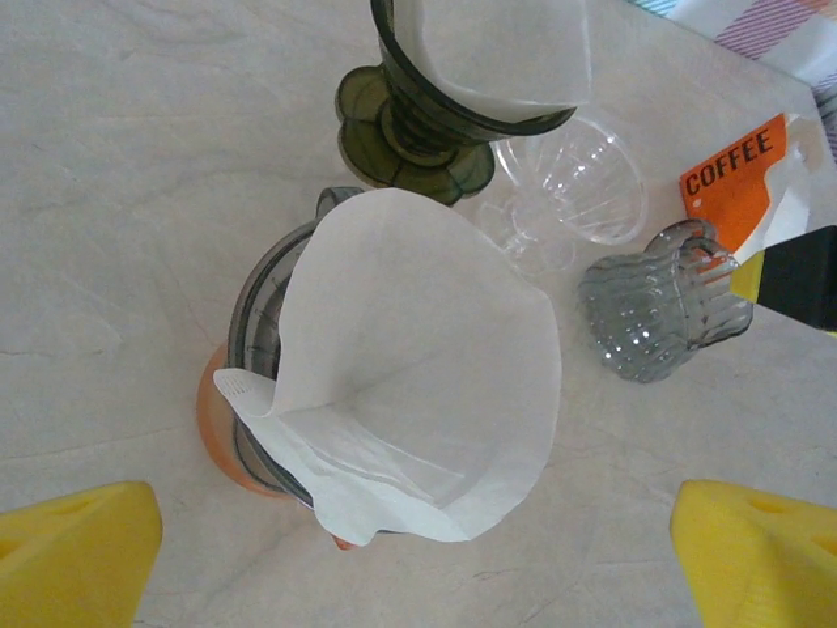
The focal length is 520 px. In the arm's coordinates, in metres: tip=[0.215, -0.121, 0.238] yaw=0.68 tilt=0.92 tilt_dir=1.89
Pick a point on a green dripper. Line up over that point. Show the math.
Green dripper: at (407, 131)
Going straight down, the gripper lands at: (349, 513)
Offset right in the picture ≈ 0.042 m
Offset up in the picture ≈ 0.179 m
Picture right, in the arm's axes = (cos(yaw), sin(yaw)) = (cos(0.68), sin(0.68)) = (0.778, 0.629)
Picture up, in the arm's axes = (-sin(yaw), cos(yaw)) = (-0.629, 0.778)
Move = offset right * picture right + offset up * picture up = 0.042 * (0.778, 0.629) + 0.179 * (-0.629, 0.778) = (-0.080, 0.166) m
Goal = tip + move = (0.215, -0.121) + (-0.080, 0.166) = (0.135, 0.045) m
Distance to move = sqrt((-0.080)^2 + 0.166^2) = 0.184 m
Already lined up (within 0.02 m)? 0.184 >= 0.02, so no
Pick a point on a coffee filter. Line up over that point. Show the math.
Coffee filter: at (419, 380)
Going straight down, the gripper lands at: (349, 513)
Offset right in the picture ≈ 0.044 m
Offset up in the picture ≈ 0.051 m
Picture right, in the arm's axes = (cos(yaw), sin(yaw)) = (cos(0.68), sin(0.68)) = (0.778, 0.629)
Picture up, in the arm's axes = (-sin(yaw), cos(yaw)) = (-0.629, 0.778)
Move = offset right * picture right + offset up * picture up = 0.044 * (0.778, 0.629) + 0.051 * (-0.629, 0.778) = (0.002, 0.067) m
Goal = tip + move = (0.215, -0.121) + (0.002, 0.067) = (0.217, -0.054) m
Distance to move = sqrt(0.002^2 + 0.067^2) = 0.067 m
Already lined up (within 0.02 m)? 0.067 >= 0.02, so no
